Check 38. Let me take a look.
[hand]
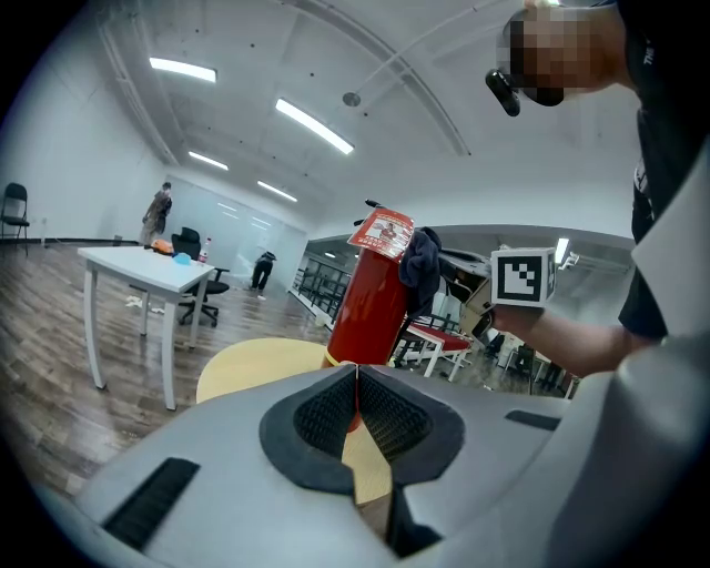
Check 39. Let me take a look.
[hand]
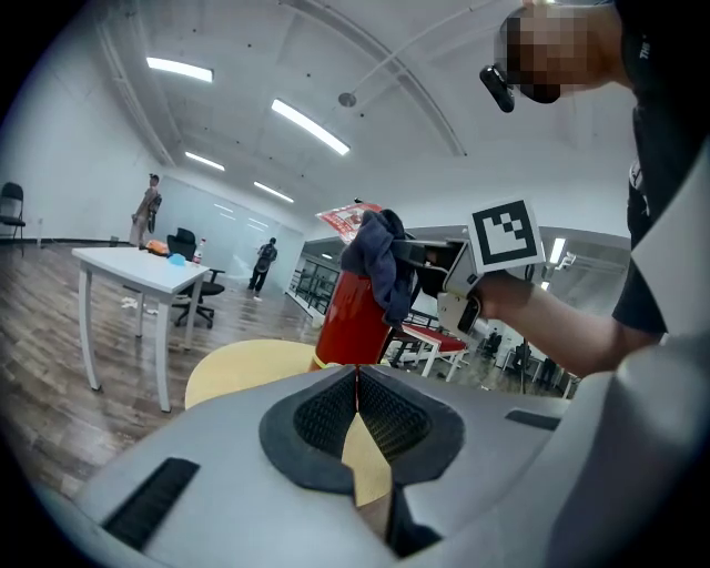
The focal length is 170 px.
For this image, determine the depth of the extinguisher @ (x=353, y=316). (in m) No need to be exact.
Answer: Close to 0.3 m.
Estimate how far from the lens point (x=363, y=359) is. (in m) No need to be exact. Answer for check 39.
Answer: 0.3 m or so.
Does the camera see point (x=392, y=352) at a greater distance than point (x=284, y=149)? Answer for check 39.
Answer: no
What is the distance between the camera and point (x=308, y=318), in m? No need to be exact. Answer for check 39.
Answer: That's 3.8 m.
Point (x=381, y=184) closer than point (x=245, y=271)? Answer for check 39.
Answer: yes
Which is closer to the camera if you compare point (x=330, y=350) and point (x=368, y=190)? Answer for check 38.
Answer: Closer: point (x=330, y=350)
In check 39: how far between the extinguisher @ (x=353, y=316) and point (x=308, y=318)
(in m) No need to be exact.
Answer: I get 3.7 m.
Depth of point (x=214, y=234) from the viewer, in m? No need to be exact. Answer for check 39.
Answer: It's about 4.1 m away.
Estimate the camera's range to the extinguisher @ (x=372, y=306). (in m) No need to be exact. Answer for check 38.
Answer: It's 0.3 m away.
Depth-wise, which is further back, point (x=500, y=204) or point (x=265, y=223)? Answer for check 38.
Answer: Point (x=265, y=223) is further.
